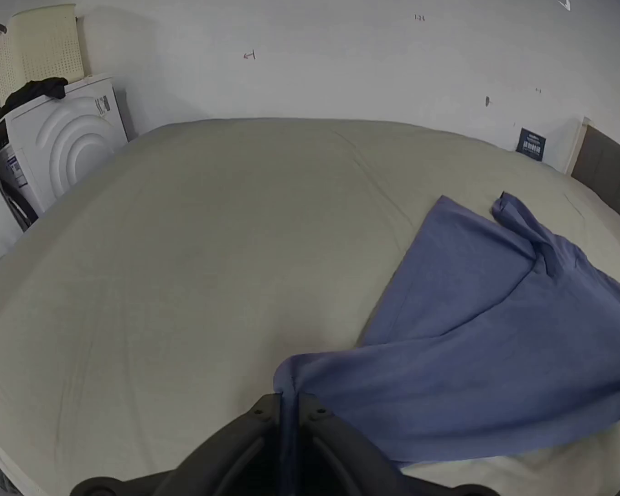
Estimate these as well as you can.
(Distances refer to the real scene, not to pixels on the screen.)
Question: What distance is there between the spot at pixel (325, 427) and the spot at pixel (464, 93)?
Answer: roughly 48.8 inches

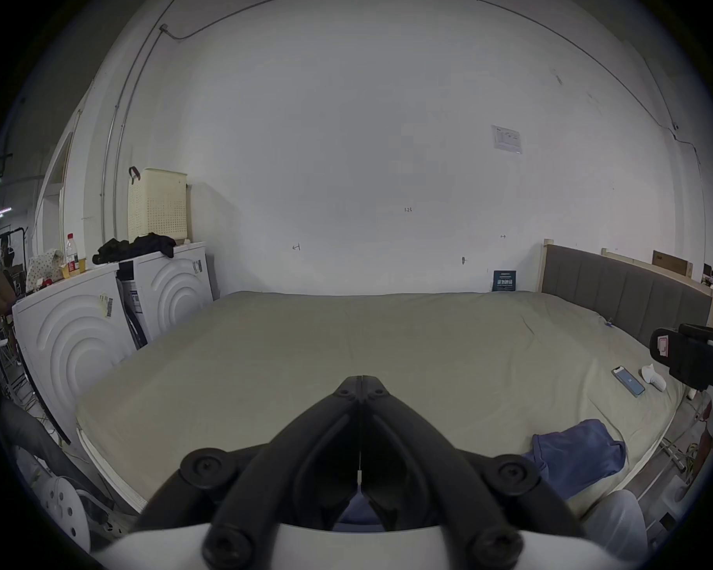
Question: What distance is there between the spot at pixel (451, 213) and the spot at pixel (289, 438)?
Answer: roughly 51.1 inches

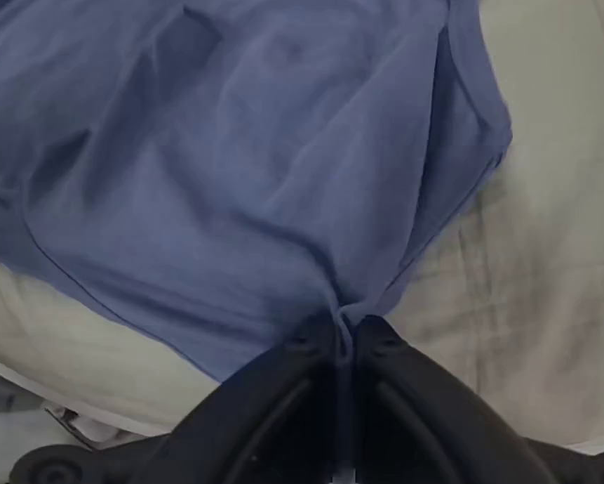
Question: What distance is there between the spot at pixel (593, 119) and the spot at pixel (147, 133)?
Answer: roughly 8.8 inches

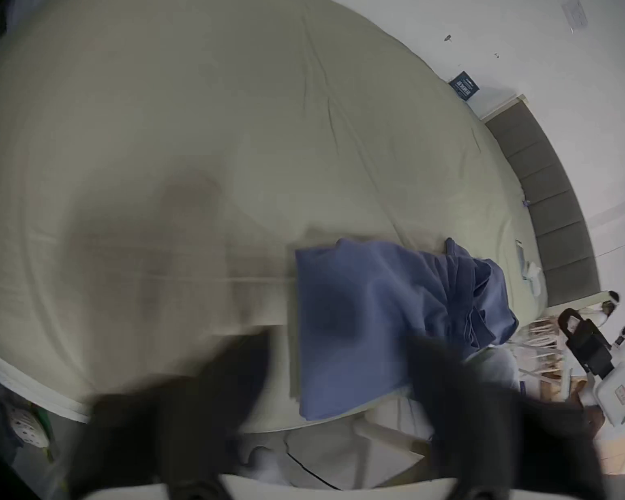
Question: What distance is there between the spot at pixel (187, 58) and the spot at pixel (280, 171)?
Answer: roughly 7.3 inches

